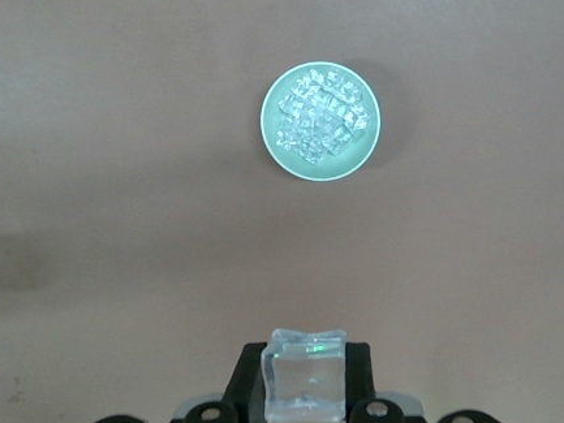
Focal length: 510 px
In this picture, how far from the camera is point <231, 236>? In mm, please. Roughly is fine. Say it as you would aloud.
Six hundred sixty-nine millimetres.
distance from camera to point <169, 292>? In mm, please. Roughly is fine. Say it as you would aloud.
Seven hundred three millimetres.
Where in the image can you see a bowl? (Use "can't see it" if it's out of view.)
<271, 139>
